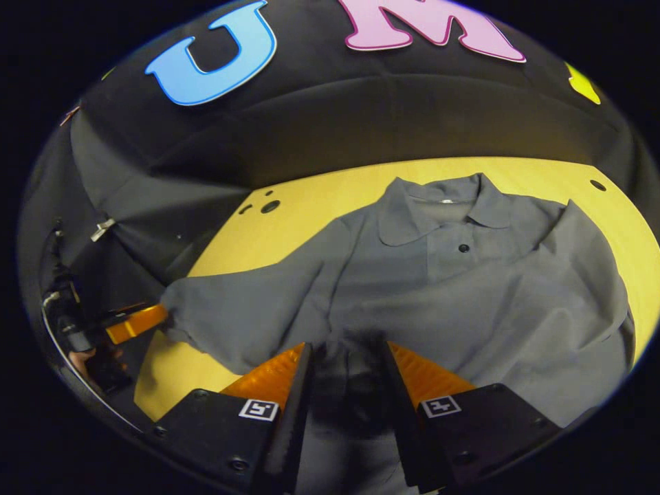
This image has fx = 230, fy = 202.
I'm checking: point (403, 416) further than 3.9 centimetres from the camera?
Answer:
Yes.
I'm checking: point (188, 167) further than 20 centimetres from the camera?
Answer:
Yes.
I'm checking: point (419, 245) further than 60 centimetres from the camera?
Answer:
No.
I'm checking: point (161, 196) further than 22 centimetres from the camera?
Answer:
Yes.
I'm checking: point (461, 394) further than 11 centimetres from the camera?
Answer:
No.
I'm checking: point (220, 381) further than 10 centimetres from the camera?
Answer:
Yes.
